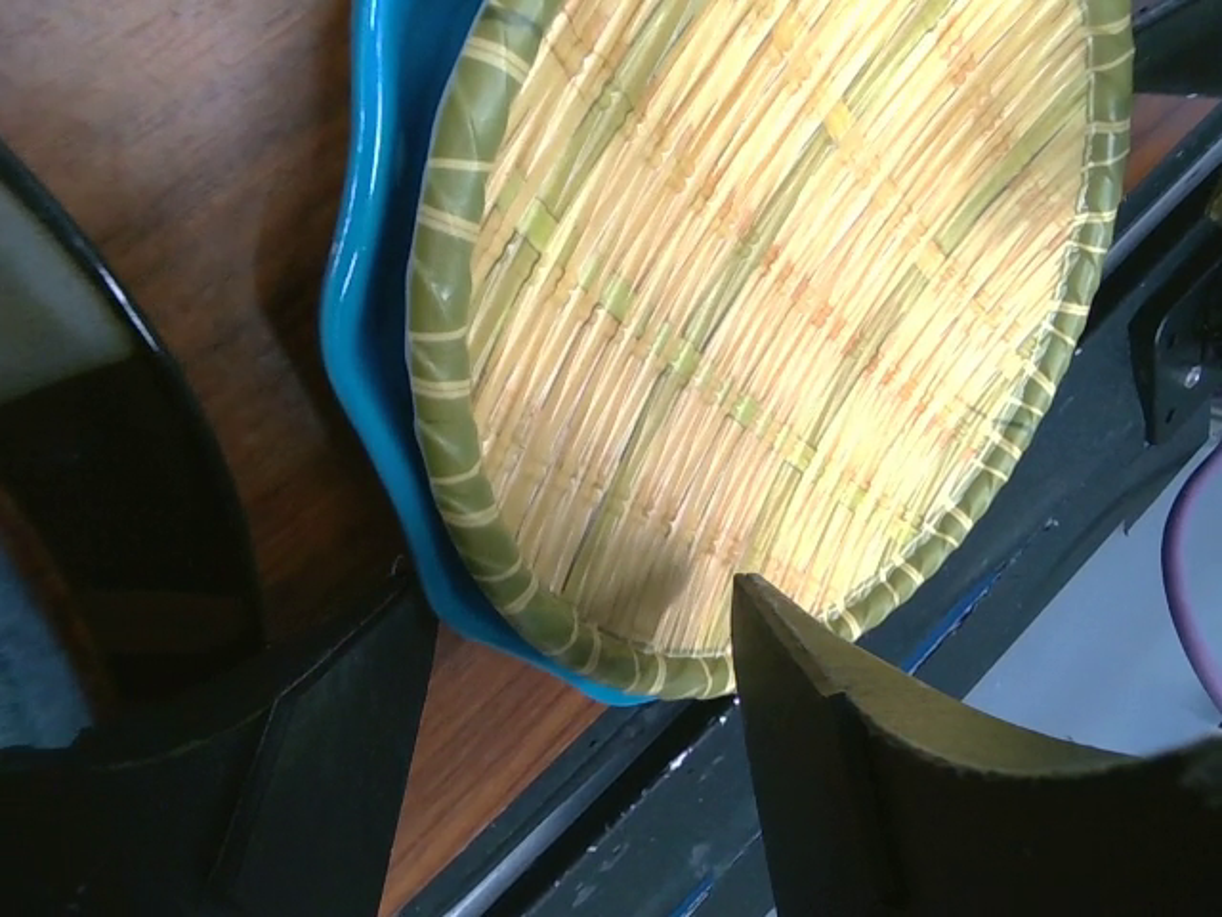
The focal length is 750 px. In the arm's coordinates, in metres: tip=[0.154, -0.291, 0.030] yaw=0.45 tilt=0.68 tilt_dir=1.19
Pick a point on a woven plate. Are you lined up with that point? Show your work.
Woven plate: at (757, 258)
Spot straight below the gripper: (582, 587)
Gap right in the picture ≈ 0.043 m
Gap up in the picture ≈ 0.061 m
Picture right, in the arm's axes = (cos(yaw), sin(yaw)) = (cos(0.45), sin(0.45)) = (0.900, 0.435)
Picture up, in the arm's axes = (-sin(yaw), cos(yaw)) = (-0.435, 0.900)
Move = gap right × picture right + gap up × picture up = 0.043 × (0.900, 0.435) + 0.061 × (-0.435, 0.900) = (0.012, 0.074) m
Target = tip + move = (0.154, -0.291) + (0.012, 0.074) = (0.166, -0.217) m
Length of the move = √(0.012² + 0.074²) = 0.075 m
Lined up (within 0.02 m)? 0.075 ≥ 0.02, so no
